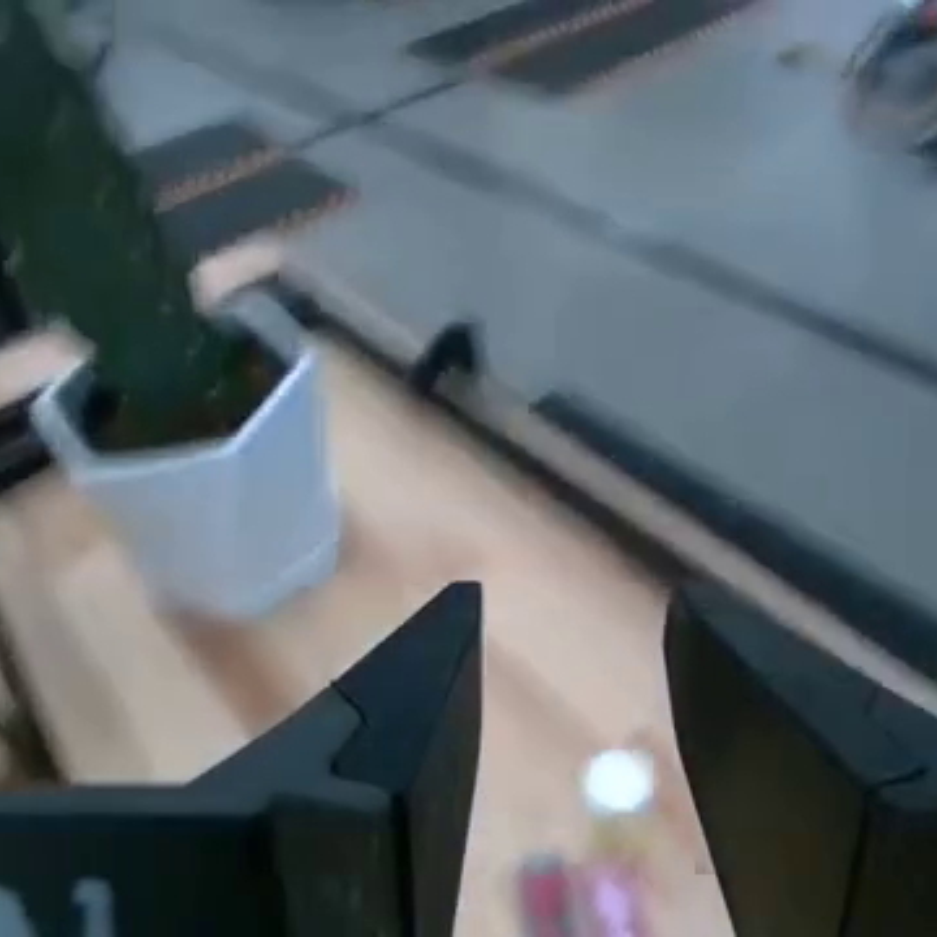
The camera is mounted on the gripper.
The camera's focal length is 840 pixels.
What's the cap seen at [618, 784]'s width? Use centimetres. Just the number. 3.1
From where this photo was taken, how far away is the cap seen at [618, 784]? Use centimetres. Just the number. 34.8
Say the depth of the green plant seen at [92, 230]. Use centimetres. Just the number. 34.9
